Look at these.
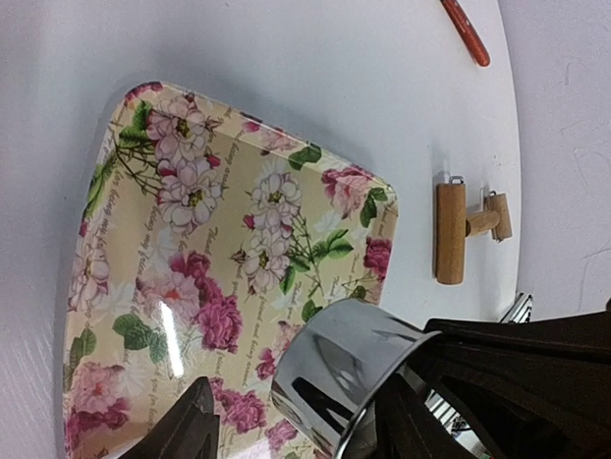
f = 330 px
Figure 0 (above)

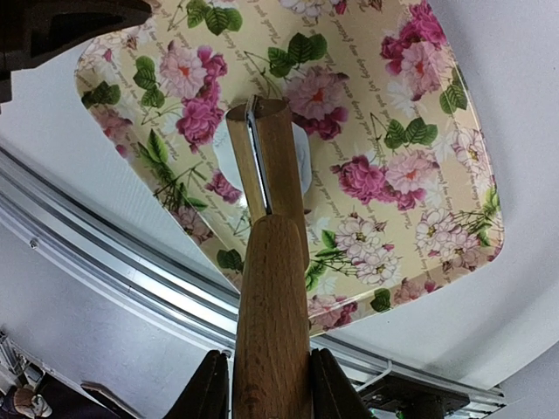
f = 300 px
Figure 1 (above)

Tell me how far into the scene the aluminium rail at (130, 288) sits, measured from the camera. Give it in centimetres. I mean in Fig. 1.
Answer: 27 centimetres
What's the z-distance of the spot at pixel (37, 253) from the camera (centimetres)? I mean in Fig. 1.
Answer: 27 centimetres
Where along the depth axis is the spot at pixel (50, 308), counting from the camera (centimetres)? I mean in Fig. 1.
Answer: 32 centimetres
